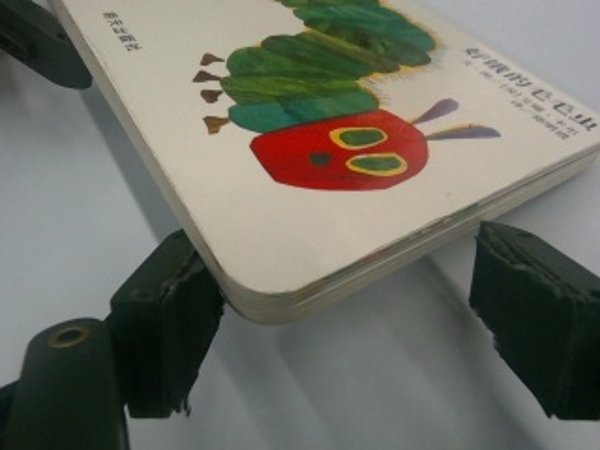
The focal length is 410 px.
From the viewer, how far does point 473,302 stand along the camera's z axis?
9.4cm

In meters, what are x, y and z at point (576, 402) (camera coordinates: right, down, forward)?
(0.045, 0.029, 0.065)

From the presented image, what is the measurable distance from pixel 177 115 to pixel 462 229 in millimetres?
77

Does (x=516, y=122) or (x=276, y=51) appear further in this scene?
(x=276, y=51)

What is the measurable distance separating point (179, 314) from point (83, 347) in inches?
0.61

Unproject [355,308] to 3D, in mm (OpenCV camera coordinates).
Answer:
(16, 24, 118)

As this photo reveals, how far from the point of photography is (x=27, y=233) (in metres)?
0.159

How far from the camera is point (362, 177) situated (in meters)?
0.095

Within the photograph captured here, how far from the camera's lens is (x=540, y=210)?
0.105 meters

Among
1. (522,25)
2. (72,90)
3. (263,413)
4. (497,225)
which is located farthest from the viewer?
(72,90)

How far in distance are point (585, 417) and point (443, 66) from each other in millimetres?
118

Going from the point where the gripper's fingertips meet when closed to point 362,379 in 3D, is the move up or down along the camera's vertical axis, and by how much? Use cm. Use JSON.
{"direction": "down", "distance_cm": 3.5}

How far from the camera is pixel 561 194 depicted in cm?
10.8

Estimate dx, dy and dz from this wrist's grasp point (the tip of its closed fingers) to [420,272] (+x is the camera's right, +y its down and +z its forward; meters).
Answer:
(0.024, 0.008, 0.006)

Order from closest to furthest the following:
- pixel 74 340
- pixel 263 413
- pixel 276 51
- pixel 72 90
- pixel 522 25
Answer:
pixel 74 340 → pixel 263 413 → pixel 276 51 → pixel 522 25 → pixel 72 90

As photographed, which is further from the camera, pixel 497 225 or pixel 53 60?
pixel 53 60

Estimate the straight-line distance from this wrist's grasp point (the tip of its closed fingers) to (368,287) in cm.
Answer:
1.7

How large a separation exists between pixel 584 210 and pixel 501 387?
58 millimetres

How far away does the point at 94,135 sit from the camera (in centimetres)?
18.3

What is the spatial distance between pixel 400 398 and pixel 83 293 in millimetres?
107

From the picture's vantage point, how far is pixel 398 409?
0.335 feet

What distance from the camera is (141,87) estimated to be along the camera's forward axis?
11.6 centimetres

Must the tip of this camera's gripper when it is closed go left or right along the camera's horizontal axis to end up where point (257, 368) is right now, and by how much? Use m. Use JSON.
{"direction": "left", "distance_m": 0.024}

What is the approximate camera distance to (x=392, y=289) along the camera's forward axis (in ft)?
0.390

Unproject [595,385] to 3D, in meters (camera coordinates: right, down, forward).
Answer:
(0.048, 0.026, 0.064)

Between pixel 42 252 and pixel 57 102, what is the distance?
0.090 metres

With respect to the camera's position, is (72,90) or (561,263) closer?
(561,263)
